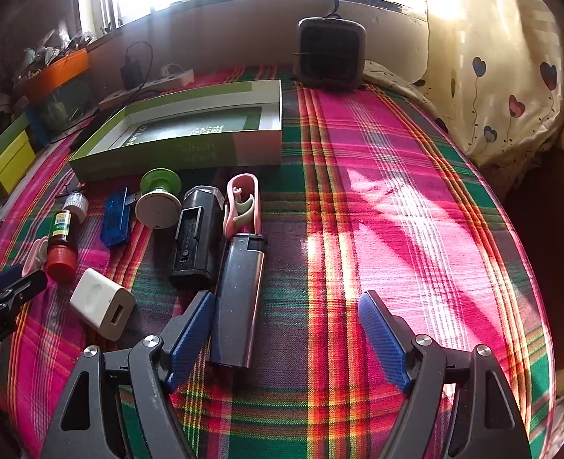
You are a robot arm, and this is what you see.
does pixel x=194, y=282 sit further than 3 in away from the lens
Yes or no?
Yes
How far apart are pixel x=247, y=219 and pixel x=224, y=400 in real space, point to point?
I'd say 11 cm.
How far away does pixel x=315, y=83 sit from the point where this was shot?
34 cm, roughly.
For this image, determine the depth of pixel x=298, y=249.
That's 14 cm.
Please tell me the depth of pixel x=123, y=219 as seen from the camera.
Estimated at 14 cm.
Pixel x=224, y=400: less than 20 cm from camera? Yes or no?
Yes
